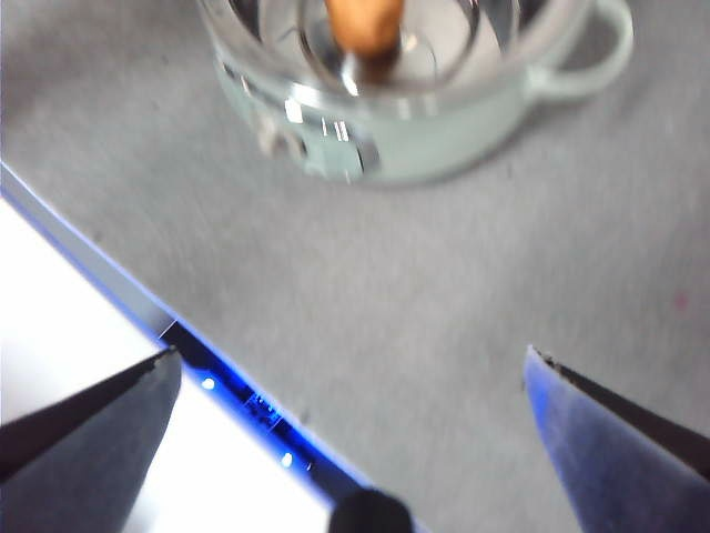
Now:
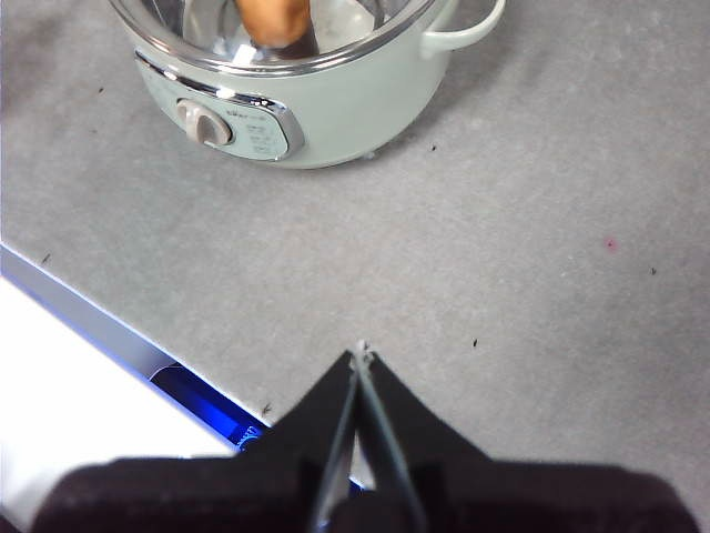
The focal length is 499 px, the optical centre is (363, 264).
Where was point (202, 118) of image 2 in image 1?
[279, 135]
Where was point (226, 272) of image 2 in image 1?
[279, 277]
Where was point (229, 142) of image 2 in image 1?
[301, 159]
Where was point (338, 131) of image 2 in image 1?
[417, 157]
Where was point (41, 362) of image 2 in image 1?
[90, 343]
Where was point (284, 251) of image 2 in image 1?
[339, 262]
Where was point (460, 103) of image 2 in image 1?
[545, 125]
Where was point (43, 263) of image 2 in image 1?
[96, 241]
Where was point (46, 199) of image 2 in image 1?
[102, 173]
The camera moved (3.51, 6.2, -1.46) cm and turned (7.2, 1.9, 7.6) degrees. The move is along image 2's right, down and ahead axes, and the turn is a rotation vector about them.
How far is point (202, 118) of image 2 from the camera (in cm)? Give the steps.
Same point in image 1: (279, 135)
Lens distortion: small
Corrected for the turn = (279, 135) rotated by (-7.2, -1.9, -7.6) degrees = (252, 212)
Disparity in y = 212 - 118 = 94 px
Pixels from centre = 212 - 264 = -52 px
Depth = (focal length * move down - pixels from centre * move ahead) / disparity = (499 * 6.2 - (-52) * (-1.46)) / 94 = (3093.8 - 75.92) / 94 = 3017.88 / 94 = 32.1 cm
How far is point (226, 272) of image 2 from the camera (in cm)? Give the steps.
Same point in image 1: (279, 277)
Lens distortion: small
Corrected for the turn = (279, 277) rotated by (-7.2, -1.9, -7.6) degrees = (267, 353)
Disparity in y = 353 - 272 = 81 px
Pixels from centre = 353 - 264 = 89 px
Depth = (focal length * move down - pixels from centre * move ahead) / disparity = (499 * 6.2 - 89 * (-1.46)) / 81 = (3093.8 - (-129.94)) / 81 = 3223.74 / 81 = 39.8 cm
